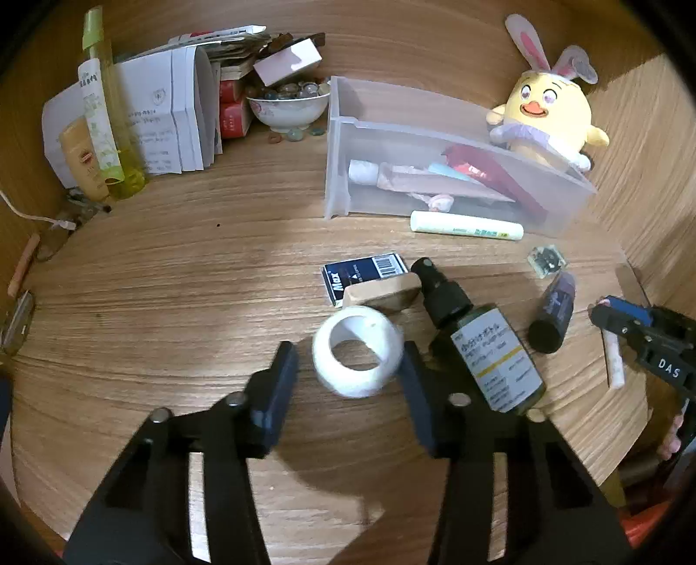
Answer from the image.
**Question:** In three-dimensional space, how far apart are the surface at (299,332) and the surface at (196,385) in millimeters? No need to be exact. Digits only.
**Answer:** 62

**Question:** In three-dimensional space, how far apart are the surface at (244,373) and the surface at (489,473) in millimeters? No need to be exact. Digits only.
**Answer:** 113

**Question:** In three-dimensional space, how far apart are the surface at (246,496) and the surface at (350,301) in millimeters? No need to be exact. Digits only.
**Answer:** 97

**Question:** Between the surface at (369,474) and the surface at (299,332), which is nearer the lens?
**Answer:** surface at (369,474)

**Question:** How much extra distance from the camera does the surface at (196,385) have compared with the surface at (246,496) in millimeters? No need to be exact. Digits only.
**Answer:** 71

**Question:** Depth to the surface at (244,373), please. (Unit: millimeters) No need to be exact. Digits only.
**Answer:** 119

